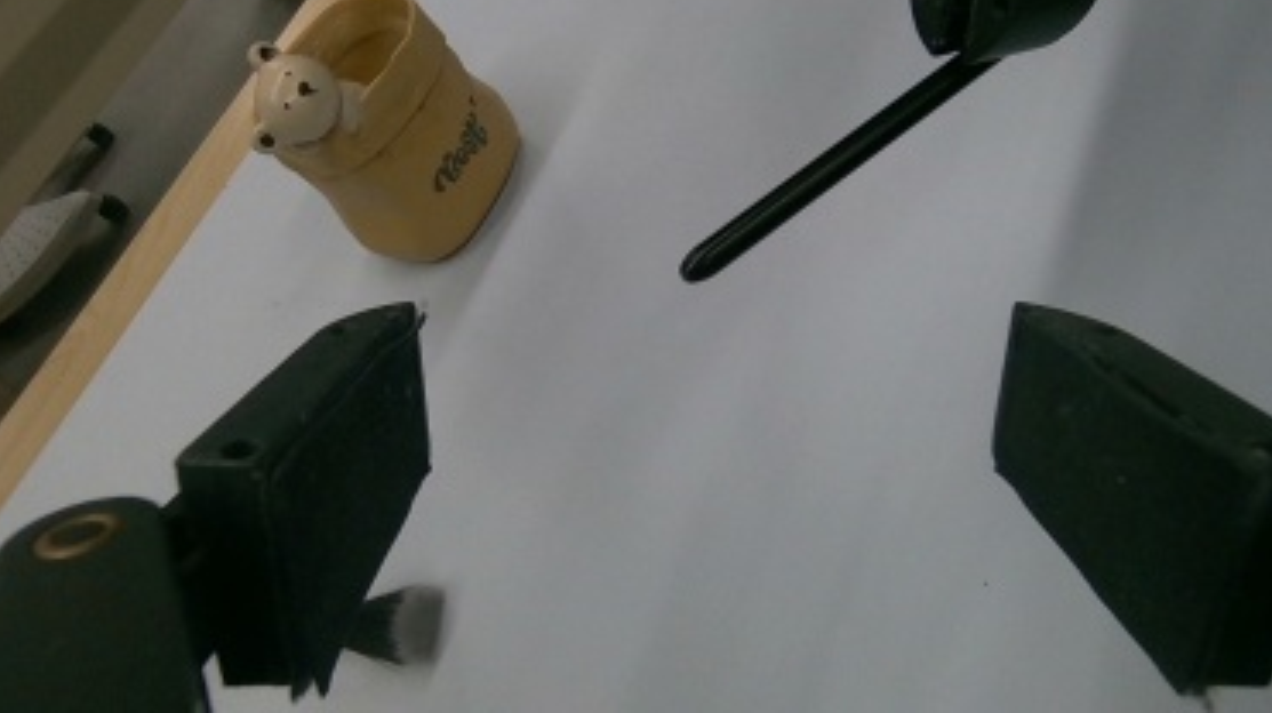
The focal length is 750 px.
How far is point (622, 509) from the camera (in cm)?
23.2
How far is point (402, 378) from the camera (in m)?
0.091
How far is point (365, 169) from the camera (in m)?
0.268
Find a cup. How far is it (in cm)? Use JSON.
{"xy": [396, 125], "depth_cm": 26.4}
